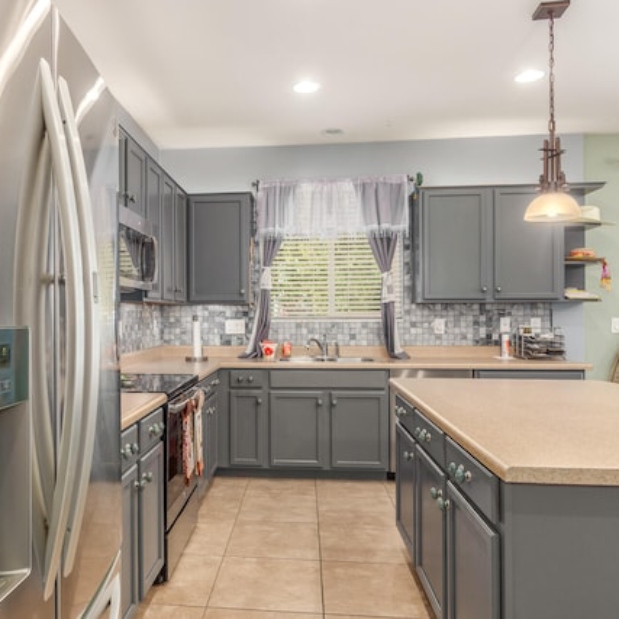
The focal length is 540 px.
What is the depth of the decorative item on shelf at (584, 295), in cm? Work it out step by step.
Edges: (563, 293), (600, 296)
True span ≈ 29.9 cm
Span in the image = √((600 − 563)² + (296 − 293)²) = 37 px
Depth = focal length × true span / span in the image = 540 × 29.9 / 37 = 436.4 cm
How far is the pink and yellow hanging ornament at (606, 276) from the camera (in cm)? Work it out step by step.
Edges: (605, 258), (605, 290)
True span ≈ 26.9 cm
Span in the image = 290 − 258 = 32 px
Depth = focal length × true span / span in the image = 540 × 26.9 / 32 = 453.9 cm
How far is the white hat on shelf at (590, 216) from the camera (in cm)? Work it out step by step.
Edges: (567, 221), (613, 223)
True span ≈ 36.2 cm
Span in the image = √((613 − 567)² + (223 − 221)²) = 46 px
Depth = focal length × true span / span in the image = 540 × 36.2 / 46 = 425.0 cm
